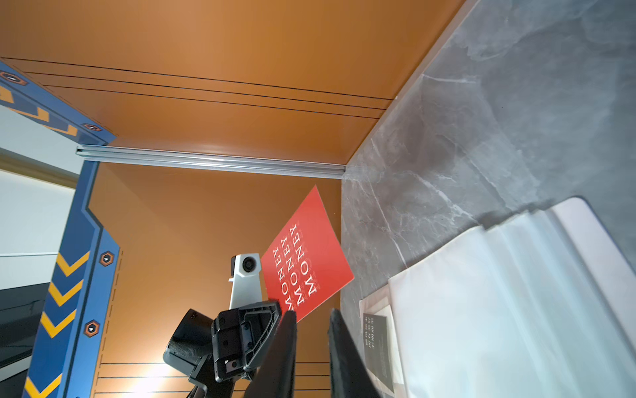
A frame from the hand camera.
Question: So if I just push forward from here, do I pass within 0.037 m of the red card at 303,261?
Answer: nope

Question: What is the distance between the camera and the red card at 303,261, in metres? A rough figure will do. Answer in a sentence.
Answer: Seen from the camera, the red card at 303,261 lies at a depth of 0.22 m.

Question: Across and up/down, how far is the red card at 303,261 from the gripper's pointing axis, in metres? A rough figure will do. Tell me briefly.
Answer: Shift 0.01 m to the left and 0.07 m down.

